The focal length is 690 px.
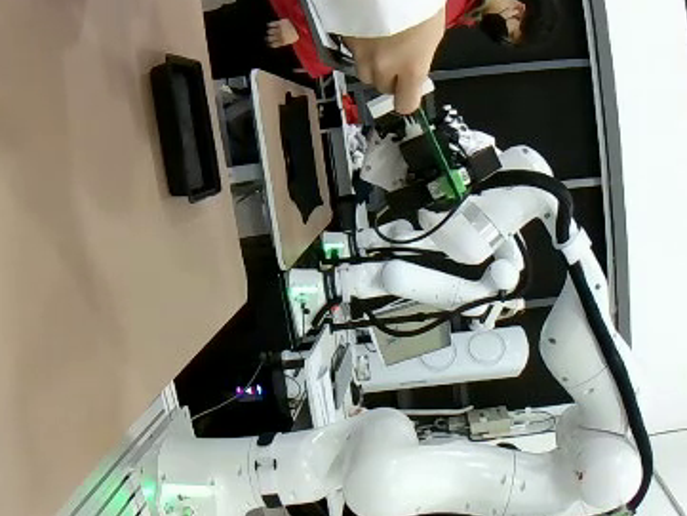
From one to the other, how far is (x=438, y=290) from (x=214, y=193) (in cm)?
116.6

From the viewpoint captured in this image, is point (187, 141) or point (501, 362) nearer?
point (187, 141)

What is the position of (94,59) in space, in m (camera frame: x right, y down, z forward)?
(-0.258, -0.208, 0.667)

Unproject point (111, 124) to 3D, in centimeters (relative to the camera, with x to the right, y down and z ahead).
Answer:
(-24.4, -14.4, 69.4)

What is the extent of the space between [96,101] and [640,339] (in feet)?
15.286

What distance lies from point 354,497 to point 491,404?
4495mm

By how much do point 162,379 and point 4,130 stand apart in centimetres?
34.5

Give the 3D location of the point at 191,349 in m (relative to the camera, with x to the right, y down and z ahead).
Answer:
(-0.189, 0.110, 0.834)

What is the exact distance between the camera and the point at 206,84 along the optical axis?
1022 mm

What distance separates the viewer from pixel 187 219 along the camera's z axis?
2.939 ft

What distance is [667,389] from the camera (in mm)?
4667

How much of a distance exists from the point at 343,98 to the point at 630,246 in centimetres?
218.8

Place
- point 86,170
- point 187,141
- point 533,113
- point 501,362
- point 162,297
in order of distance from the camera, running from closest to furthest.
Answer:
point 86,170 → point 162,297 → point 187,141 → point 501,362 → point 533,113

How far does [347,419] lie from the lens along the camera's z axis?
3.335ft

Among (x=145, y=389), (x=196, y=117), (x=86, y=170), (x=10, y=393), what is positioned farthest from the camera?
(x=196, y=117)

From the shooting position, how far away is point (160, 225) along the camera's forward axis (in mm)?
803

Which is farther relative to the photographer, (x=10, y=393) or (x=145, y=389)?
(x=145, y=389)

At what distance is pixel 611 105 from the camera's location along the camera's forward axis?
434.2 centimetres

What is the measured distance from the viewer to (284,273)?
2005mm

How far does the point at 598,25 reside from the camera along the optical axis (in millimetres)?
4263

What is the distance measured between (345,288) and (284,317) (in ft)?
0.724

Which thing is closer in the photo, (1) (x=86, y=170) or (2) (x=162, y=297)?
(1) (x=86, y=170)

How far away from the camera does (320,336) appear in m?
2.306
